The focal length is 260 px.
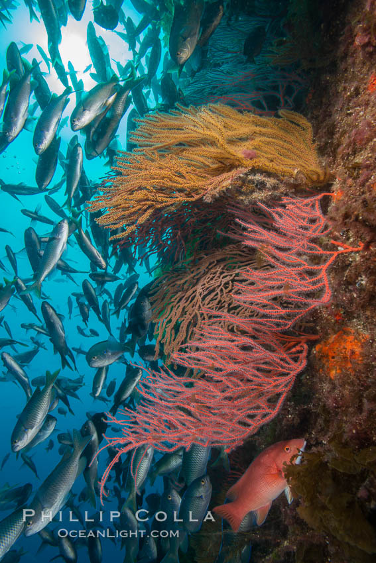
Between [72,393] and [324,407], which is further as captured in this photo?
[72,393]

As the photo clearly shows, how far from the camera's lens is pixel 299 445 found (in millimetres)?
1709

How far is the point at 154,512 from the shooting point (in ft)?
16.1

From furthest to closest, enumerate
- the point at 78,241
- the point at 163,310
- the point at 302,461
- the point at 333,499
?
the point at 78,241
the point at 163,310
the point at 302,461
the point at 333,499

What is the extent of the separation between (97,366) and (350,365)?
412 cm

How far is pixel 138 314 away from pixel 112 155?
3022 millimetres

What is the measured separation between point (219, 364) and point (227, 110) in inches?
85.6

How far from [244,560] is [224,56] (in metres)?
6.61

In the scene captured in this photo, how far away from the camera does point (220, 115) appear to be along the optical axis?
7.83 feet

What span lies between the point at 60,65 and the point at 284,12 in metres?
3.78

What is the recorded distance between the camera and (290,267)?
1.86m

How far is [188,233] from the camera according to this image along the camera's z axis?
3.33 m

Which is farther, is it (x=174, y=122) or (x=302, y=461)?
(x=174, y=122)

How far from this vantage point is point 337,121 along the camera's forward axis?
74.2 inches

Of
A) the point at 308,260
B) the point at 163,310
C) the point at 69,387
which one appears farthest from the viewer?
the point at 69,387

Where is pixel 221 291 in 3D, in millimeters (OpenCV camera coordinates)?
(397, 113, 3094)

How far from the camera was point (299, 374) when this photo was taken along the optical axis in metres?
2.13

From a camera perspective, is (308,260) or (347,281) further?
(308,260)

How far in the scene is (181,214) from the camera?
2.99 meters

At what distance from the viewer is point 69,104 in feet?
122

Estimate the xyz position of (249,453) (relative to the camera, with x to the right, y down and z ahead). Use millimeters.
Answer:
(851, 2375, 3635)

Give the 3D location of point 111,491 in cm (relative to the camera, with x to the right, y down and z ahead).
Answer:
(-177, 482, 605)

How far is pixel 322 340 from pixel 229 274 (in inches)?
52.2
